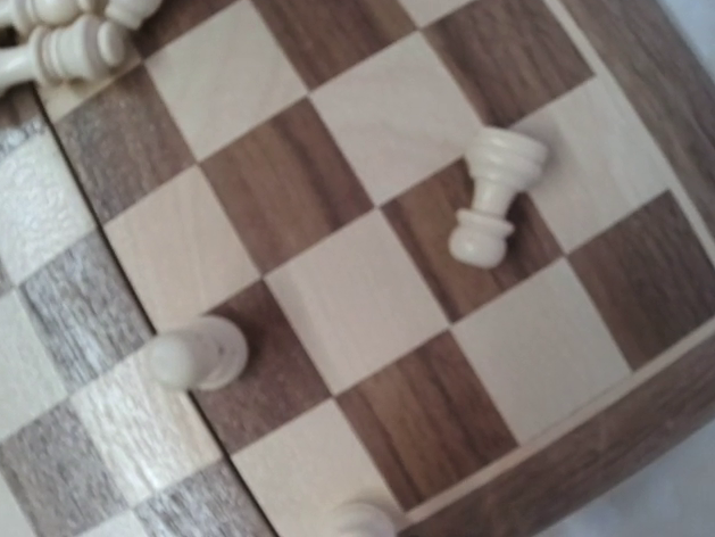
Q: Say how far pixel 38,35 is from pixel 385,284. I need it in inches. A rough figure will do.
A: about 4 inches
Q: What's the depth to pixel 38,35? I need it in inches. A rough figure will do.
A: about 5 inches
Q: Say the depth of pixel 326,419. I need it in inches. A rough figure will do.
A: about 5 inches
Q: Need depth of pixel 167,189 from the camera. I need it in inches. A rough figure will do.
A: about 5 inches
